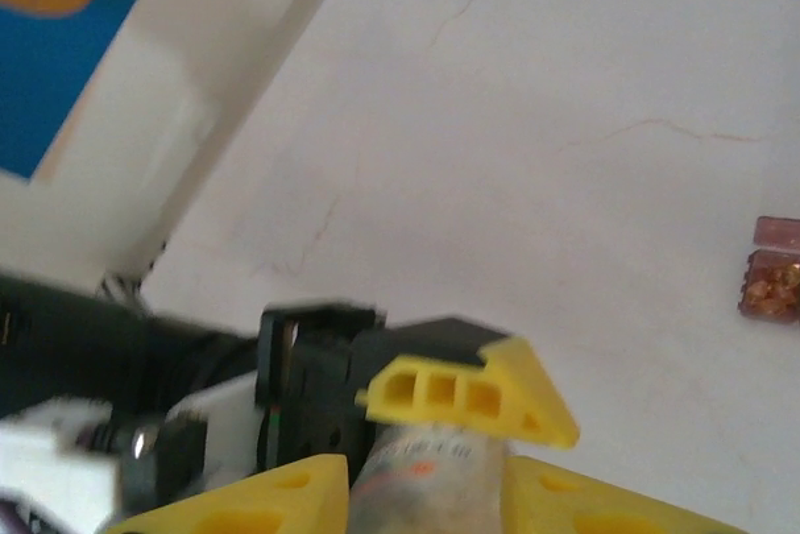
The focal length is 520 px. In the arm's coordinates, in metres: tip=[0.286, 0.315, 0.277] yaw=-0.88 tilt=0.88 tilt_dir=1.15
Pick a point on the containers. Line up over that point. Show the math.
Containers: pixel (791, 288)
Going straight down, the gripper lands at: (493, 473)
Error right in the image ≈ 0.095 m
Error up in the image ≈ 0.090 m
Image right, in the arm's axes = (cos(yaw), sin(yaw)) = (cos(-0.88), sin(-0.88)) = (0.637, -0.771)
Image up, in the arm's axes = (-sin(yaw), cos(yaw)) = (0.771, 0.637)
Move = error right × image right + error up × image up = 0.095 × (0.637, -0.771) + 0.090 × (0.771, 0.637) = (0.130, -0.016) m
Goal = tip + move = (0.286, 0.315) + (0.130, -0.016) = (0.416, 0.299) m
Distance to move = √(0.130² + (-0.016)²) = 0.131 m
Lined up before moving (within 0.02 m)? 0.131 ≥ 0.02, so no
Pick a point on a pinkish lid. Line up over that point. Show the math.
Pinkish lid: pixel (788, 231)
Going straight down, the gripper lands at: (493, 473)
Error right in the image ≈ 0.095 m
Error up in the image ≈ 0.111 m
Image right, in the arm's axes = (cos(yaw), sin(yaw)) = (cos(-0.88), sin(-0.88)) = (0.637, -0.771)
Image up, in the arm's axes = (-sin(yaw), cos(yaw)) = (0.771, 0.637)
Move = error right × image right + error up × image up = 0.095 × (0.637, -0.771) + 0.111 × (0.771, 0.637) = (0.146, -0.003) m
Goal = tip + move = (0.286, 0.315) + (0.146, -0.003) = (0.432, 0.312) m
Distance to move = √(0.146² + (-0.003)²) = 0.146 m
Lined up before moving (within 0.02 m)? 0.146 ≥ 0.02, so no
